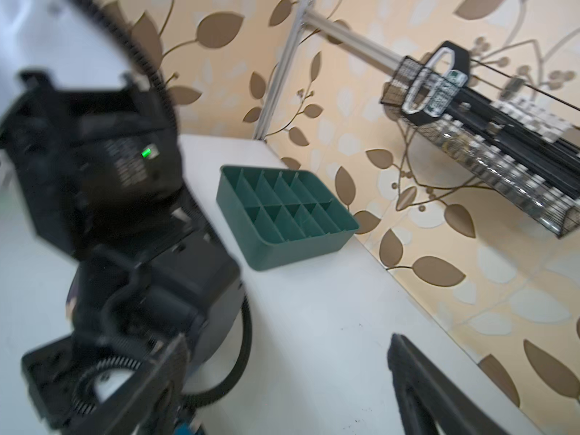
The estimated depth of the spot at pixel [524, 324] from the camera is 52.6 centimeters.
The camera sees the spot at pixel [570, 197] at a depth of 34.4 centimeters.
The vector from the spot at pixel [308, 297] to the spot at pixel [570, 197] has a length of 42.4 centimeters.
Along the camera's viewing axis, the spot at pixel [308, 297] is 49.4 centimeters out.
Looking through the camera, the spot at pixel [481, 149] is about 40.8 centimeters away.
